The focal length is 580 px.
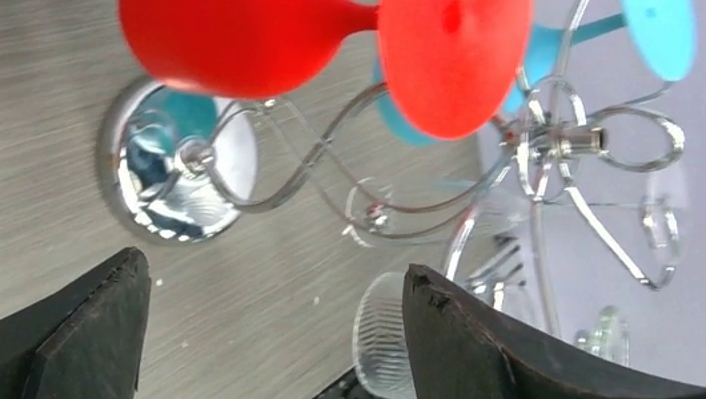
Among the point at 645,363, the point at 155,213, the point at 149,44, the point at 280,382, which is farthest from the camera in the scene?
the point at 645,363

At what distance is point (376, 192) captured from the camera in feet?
2.206

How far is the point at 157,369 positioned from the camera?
47.1 cm

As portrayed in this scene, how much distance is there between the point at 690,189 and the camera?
2.396 ft

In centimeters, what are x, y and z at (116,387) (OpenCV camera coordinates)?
(-4.8, 3.9, 11.3)

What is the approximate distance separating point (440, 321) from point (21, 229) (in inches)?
14.66

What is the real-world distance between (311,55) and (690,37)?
0.726 feet

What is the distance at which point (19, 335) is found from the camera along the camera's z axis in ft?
0.272

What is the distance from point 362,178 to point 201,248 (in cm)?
22.2

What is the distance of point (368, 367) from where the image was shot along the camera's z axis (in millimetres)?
287

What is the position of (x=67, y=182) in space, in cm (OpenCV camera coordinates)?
(-21.5, -1.2, 41.0)

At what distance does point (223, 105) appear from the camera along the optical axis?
48.9 centimetres

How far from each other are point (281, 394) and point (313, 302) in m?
0.098

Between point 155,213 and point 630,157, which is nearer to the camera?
point 155,213

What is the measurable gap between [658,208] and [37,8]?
1.372 ft

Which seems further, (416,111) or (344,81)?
(344,81)

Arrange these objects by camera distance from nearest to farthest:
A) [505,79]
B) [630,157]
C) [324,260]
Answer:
[505,79] < [324,260] < [630,157]

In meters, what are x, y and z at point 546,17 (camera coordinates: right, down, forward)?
(0.242, -0.230, 0.756)

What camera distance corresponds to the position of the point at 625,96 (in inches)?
28.97

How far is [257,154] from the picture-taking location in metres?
0.543

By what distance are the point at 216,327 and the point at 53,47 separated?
10.76 inches

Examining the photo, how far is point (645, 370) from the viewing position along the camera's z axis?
2.803ft

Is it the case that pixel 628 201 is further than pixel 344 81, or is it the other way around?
pixel 628 201
